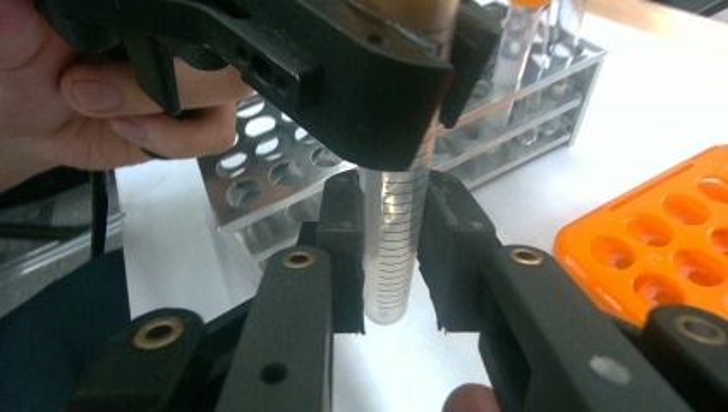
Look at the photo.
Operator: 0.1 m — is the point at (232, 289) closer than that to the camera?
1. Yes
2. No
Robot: 2
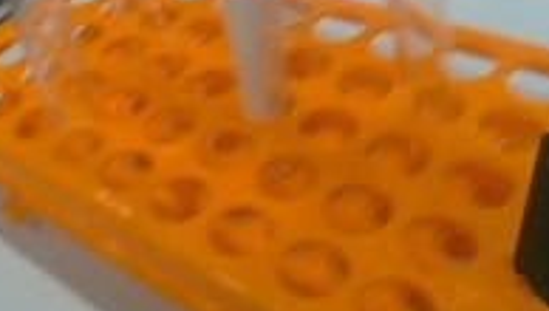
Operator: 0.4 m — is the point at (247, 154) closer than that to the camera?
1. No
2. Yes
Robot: 2
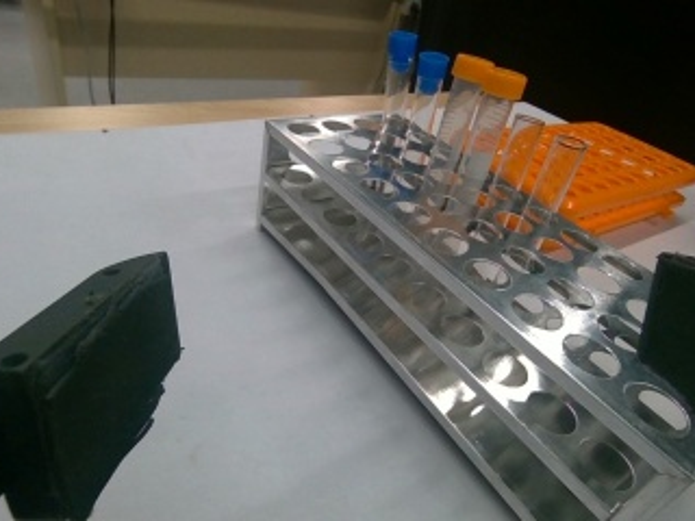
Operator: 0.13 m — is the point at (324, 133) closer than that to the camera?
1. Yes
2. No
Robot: 2
